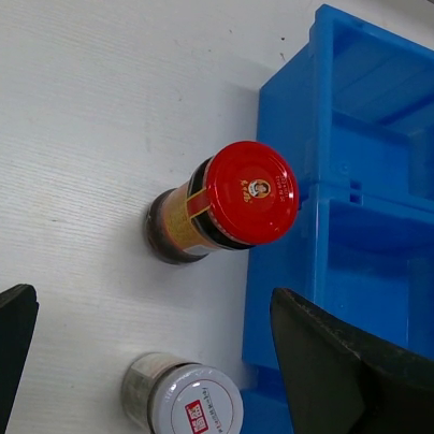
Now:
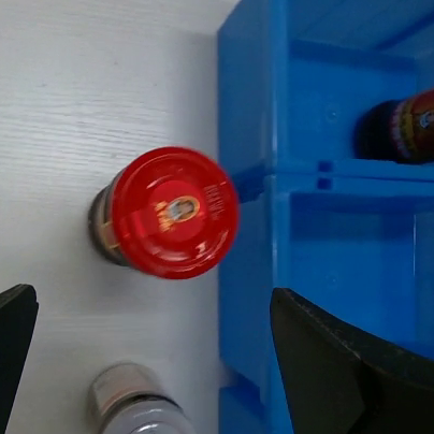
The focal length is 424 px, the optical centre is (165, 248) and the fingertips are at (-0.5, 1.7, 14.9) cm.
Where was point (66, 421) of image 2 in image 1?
[101, 402]
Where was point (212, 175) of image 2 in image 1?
[281, 168]
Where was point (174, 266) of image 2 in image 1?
[250, 231]
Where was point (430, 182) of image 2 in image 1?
[431, 212]
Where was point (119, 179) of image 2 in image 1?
[214, 158]
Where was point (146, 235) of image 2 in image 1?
[232, 203]
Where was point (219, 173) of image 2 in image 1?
[286, 168]
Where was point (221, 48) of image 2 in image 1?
[262, 103]
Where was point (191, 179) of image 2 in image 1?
[267, 168]
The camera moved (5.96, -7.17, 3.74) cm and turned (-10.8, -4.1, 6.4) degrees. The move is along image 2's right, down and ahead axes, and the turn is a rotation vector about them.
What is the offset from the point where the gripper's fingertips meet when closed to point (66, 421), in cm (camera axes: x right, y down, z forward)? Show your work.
Same point in image 1: (101, 402)
Lens distortion: small
With the camera's turn undone = (101, 402) rotated by (10.8, 4.1, -6.4) degrees = (146, 320)
Parallax in y = 320 - 421 = -101 px
Pixels from centre = 320 - 248 = 72 px
Depth = (focal length · move down - pixels from centre · move ahead) / parallax = (424 · (-7.17) - 72 · 3.74) / (-101) = (-3040.08 - 269.28) / (-101) = -3309.36 / (-101) = 32.8 cm
Right of the camera ≈ -7.8 cm
Down from the camera ≈ 13.5 cm
From the fingertips = (right, down, depth) - fingertips = (-7.8, 13.5, 32.8) - (-0.5, 1.7, 14.9) = (-7.3, 11.8, 17.9) cm
Between the fingers? no
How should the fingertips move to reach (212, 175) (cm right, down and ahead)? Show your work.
Same point in image 1: (281, 168)
Lens distortion: small
With the camera's turn undone = (281, 168) rotated by (10.8, 4.1, -6.4) degrees = (307, 63)
Parallax in y = 63 - 175 = -112 px
Pixels from centre = 63 - 248 = -185 px
Depth = (focal length · move down - pixels from centre · move ahead) / parallax = (424 · (-7.17) - (-185) · 3.74) / (-112) = (-3040.08 - (-691.9)) / (-112) = -2348.18 / (-112) = 21.0 cm
Right of the camera = (x - centre x) · depth / focal length = (212 - 165) · 21.0 / 424 = 2.3 cm
Down from the camera = (y - centre y) · depth / focal length = (175 - 248) · 21.0 / 424 = -3.6 cm
From the fingertips = (right, down, depth) - fingertips = (2.3, -3.6, 21.0) - (-0.5, 1.7, 14.9) = (2.8, -5.3, 6.1) cm
Between the fingers? no
